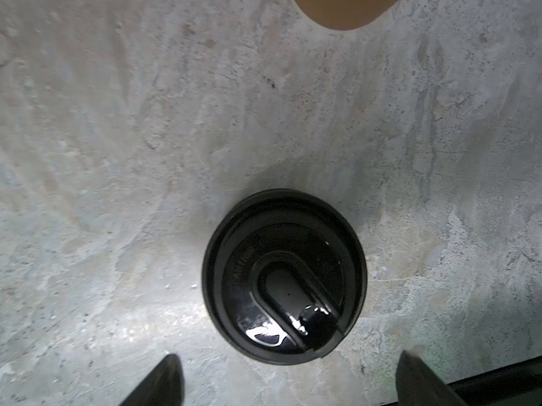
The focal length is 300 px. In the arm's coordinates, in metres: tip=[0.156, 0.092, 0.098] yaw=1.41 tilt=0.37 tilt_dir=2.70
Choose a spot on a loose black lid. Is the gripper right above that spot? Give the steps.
Loose black lid: at (284, 275)
Where the gripper would land: (275, 301)
Error right in the image ≈ 0.005 m
Error up in the image ≈ 0.012 m
Image right, in the arm's axes = (cos(yaw), sin(yaw)) = (cos(1.41), sin(1.41)) = (0.160, 0.987)
Image up, in the arm's axes = (-sin(yaw), cos(yaw)) = (-0.987, 0.160)
Move = error right * image right + error up * image up = 0.005 * (0.160, 0.987) + 0.012 * (-0.987, 0.160) = (-0.011, 0.007) m
Target = tip + move = (0.156, 0.092) + (-0.011, 0.007) = (0.145, 0.099) m
Length of the move = sqrt((-0.011)^2 + 0.007^2) = 0.013 m
Lined up (within 0.02 m)? 0.013 < 0.02, so yes
